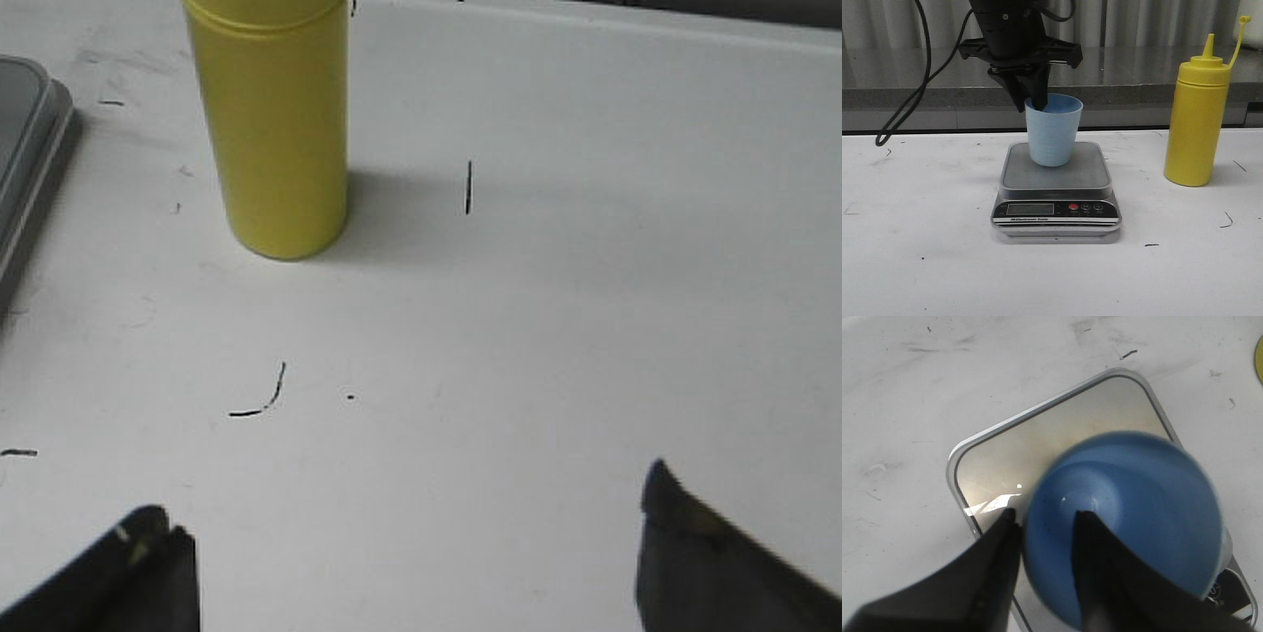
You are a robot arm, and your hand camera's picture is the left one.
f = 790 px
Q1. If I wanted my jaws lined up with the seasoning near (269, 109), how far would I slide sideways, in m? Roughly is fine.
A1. To be in line with the seasoning near (269, 109), the fingertips should slide 0.05 m left.

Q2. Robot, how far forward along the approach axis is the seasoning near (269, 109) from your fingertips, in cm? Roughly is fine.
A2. Ignoring sideways offset, the seasoning near (269, 109) is ahead of the fingertips along the gripper's axis by 23 cm.

